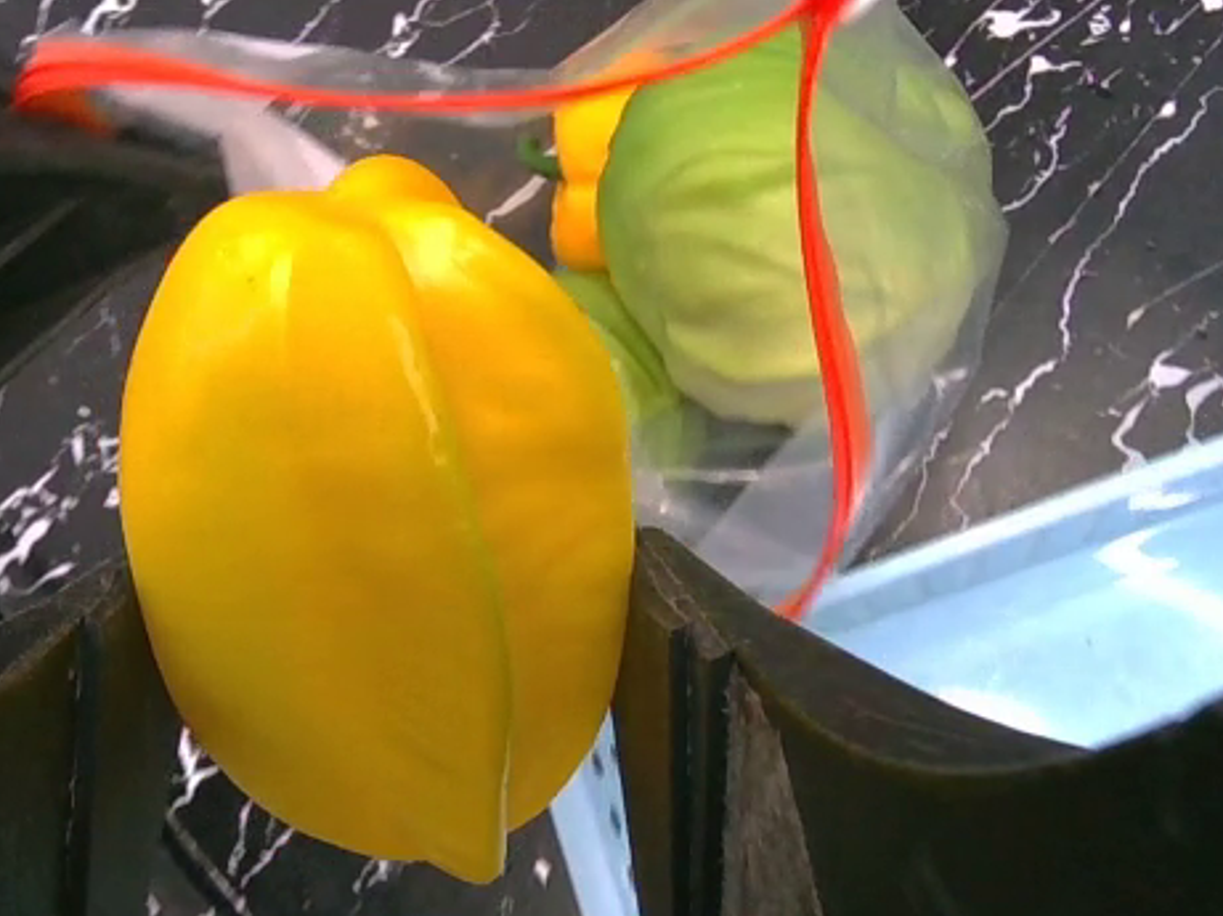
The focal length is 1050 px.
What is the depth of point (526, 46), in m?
0.408
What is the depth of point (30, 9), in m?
0.529
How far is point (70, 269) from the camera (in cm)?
18.6
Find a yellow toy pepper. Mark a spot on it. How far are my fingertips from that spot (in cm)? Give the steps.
Where the fingertips would meet: pixel (406, 541), depth ≈ 14.9 cm
Yellow toy pepper: pixel (375, 481), depth ≈ 10.4 cm
Ahead = object depth - fingertip depth = 10.4 - 14.9 = -4.5 cm
Right of the fingertips ≈ -0.1 cm
Down from the fingertips ≈ -1.1 cm
Total distance = √(ahead² + right² + down²) = √((-4.5)² + (-0.1)² + (-1.1)²) = 4.6 cm
